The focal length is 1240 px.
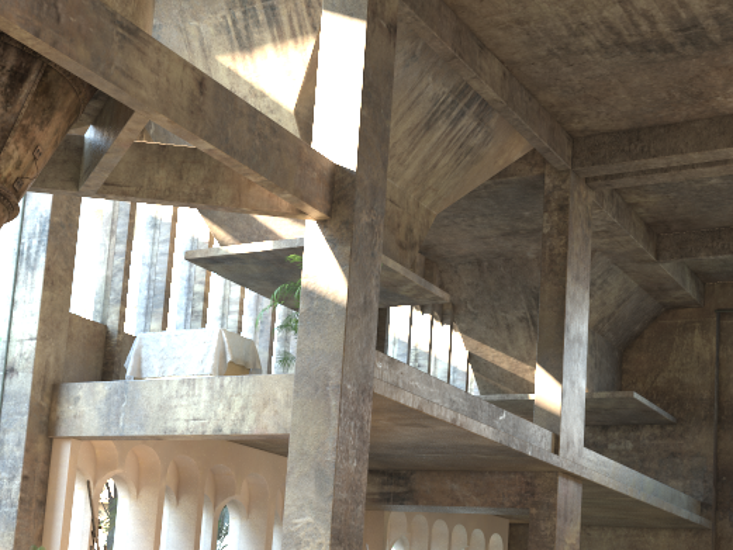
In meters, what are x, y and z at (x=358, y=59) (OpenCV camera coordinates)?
(-0.12, -2.42, 14.43)

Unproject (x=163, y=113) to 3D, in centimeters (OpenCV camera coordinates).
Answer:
(-186, -148, 1140)

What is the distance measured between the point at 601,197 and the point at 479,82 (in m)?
5.56

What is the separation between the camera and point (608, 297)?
2684 cm

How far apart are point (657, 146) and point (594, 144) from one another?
1.03 meters

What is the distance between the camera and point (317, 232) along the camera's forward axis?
14.1 metres

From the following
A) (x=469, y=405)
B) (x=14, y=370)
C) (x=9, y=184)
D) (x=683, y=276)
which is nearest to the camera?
(x=9, y=184)

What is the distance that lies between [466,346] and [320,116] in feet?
45.2

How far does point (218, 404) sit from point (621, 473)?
1051cm

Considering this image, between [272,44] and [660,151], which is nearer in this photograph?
[272,44]

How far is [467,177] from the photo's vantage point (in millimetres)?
20335

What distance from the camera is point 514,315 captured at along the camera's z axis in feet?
87.3

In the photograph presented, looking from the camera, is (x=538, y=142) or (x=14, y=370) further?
(x=538, y=142)

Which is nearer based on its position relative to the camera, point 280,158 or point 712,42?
point 280,158

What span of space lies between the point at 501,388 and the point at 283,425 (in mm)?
14377

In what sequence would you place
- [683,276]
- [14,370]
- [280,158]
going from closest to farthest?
[280,158]
[14,370]
[683,276]

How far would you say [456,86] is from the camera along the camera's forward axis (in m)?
18.7

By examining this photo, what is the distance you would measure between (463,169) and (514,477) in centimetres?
496

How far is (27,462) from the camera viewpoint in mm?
15350

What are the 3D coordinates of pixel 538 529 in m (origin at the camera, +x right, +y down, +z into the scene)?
(2.69, 4.00, 19.51)

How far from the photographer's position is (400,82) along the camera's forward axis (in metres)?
17.8

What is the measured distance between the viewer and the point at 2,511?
1523 cm

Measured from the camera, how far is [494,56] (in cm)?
1833
